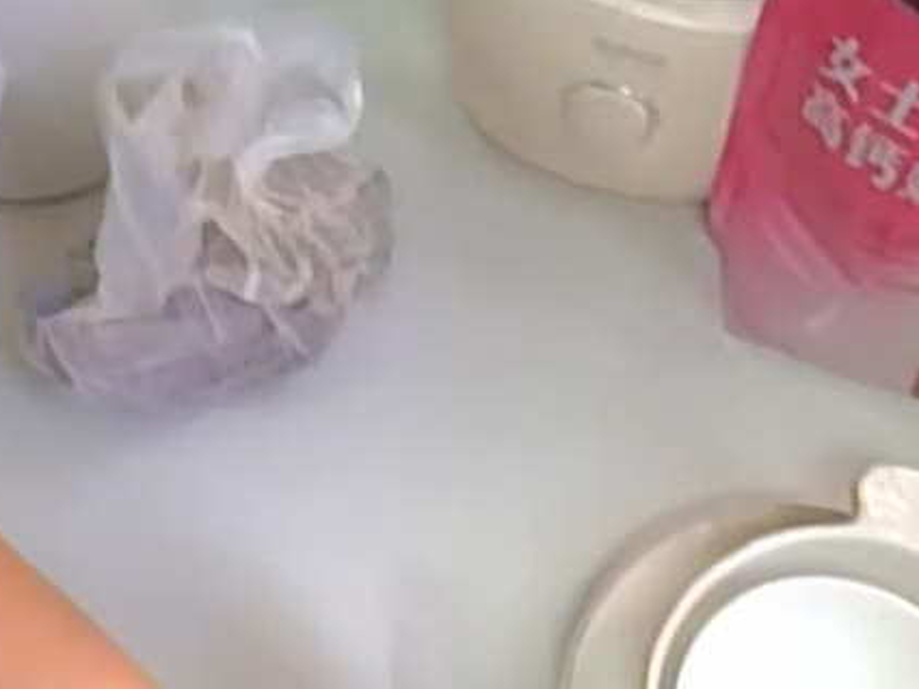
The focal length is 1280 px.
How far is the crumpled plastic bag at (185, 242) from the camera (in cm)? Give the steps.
Edge pixels: (209, 26), (206, 403)
Actual size ≈ 16.4 cm
Apparent size = √((209 − 206)² + (403 − 26)²) = 377 px
Distance from the camera = focal length × actual size ÷ apparent size = 1280 × 16.4 ÷ 377 = 55.7 cm
